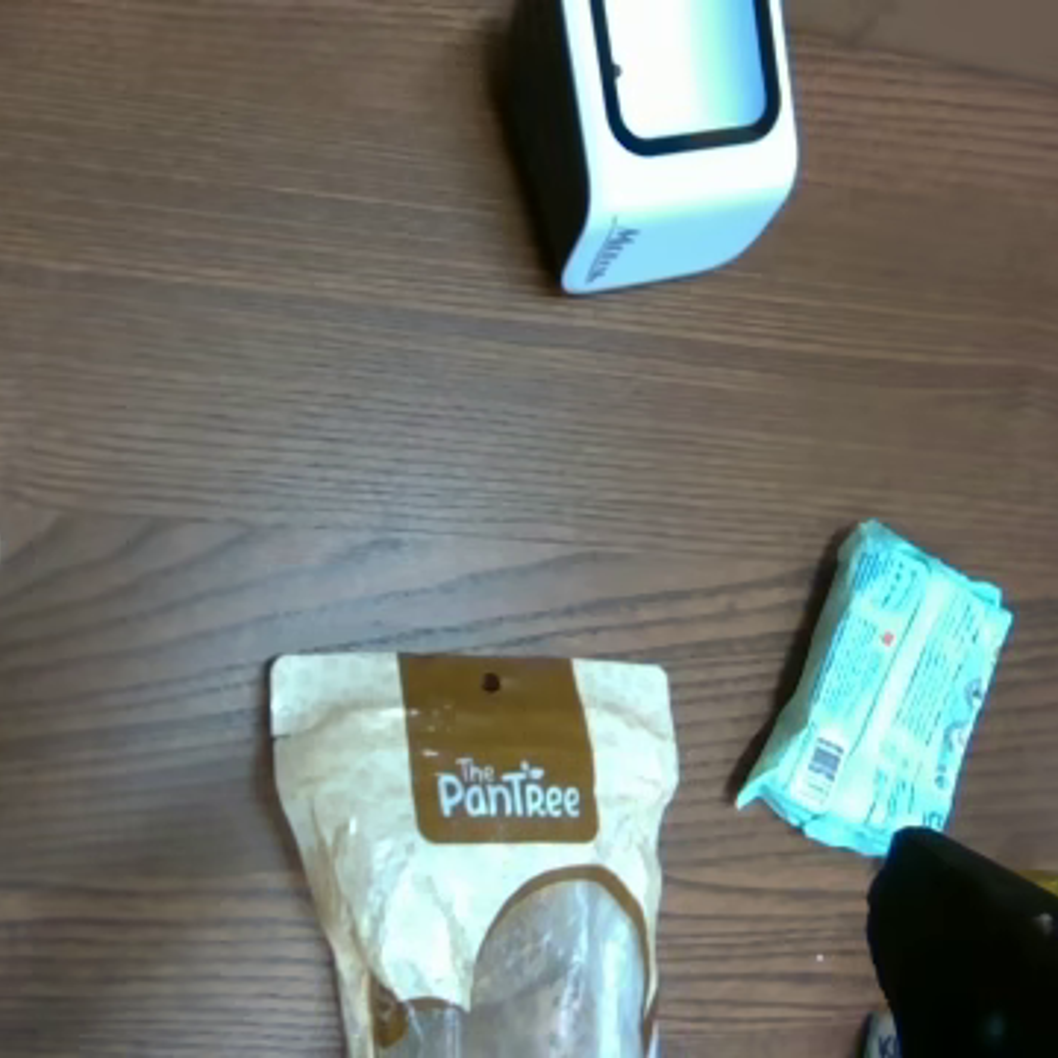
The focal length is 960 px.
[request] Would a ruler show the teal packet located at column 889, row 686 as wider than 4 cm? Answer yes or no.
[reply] Yes.
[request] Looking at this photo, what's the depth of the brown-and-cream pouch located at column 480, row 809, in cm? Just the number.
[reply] 31
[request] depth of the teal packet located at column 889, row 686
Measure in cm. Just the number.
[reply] 37
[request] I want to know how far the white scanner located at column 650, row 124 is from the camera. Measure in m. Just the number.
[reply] 0.33
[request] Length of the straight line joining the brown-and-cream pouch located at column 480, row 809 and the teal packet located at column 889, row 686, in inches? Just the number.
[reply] 7
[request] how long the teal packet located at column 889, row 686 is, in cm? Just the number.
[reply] 12
